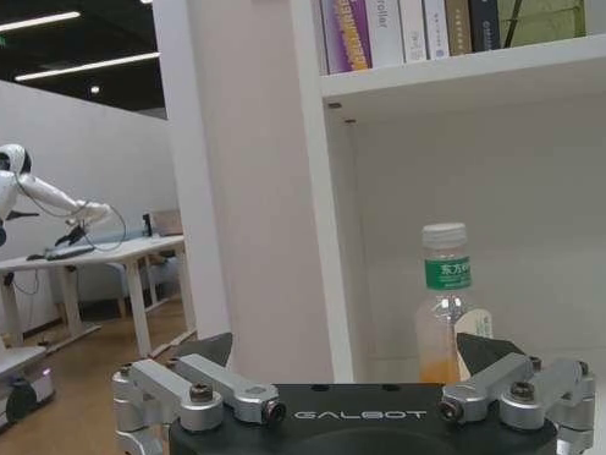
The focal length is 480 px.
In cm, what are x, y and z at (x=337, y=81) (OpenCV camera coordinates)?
(3.0, -12.5, 41.1)

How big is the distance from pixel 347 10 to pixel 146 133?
5.88 metres

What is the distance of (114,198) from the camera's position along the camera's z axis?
517.7 cm

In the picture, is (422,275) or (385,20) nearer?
(385,20)

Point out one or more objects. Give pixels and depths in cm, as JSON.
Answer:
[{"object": "orange-drink bottle", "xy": [446, 319], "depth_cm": 42.1}]

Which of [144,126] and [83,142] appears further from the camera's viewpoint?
[144,126]

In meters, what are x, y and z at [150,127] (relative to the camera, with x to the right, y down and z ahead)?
(-1.892, -1.238, 6.062)

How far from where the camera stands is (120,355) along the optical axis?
3308 mm

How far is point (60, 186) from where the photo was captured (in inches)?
176.31

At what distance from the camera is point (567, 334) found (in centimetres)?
61.7

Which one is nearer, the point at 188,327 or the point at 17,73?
the point at 188,327

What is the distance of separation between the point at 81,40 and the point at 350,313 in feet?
23.96

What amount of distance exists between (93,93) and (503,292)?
282.97 inches

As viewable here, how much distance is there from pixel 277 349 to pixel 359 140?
1.073ft

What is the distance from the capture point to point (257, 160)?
692 mm

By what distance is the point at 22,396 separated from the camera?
7.968 feet

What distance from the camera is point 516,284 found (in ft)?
2.05

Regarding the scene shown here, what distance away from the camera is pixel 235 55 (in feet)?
2.24
